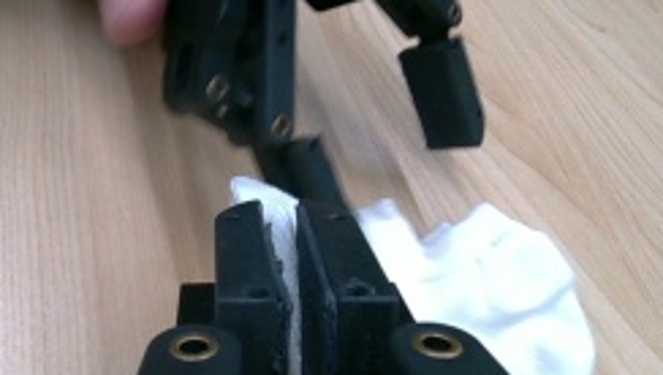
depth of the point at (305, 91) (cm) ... 25.7
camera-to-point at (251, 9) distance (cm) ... 15.9
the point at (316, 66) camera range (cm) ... 27.0
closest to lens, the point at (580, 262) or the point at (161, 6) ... point at (161, 6)
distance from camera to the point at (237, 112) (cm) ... 15.9
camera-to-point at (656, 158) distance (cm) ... 30.8
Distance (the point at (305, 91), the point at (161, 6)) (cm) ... 10.3
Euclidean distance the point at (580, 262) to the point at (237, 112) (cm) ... 15.7
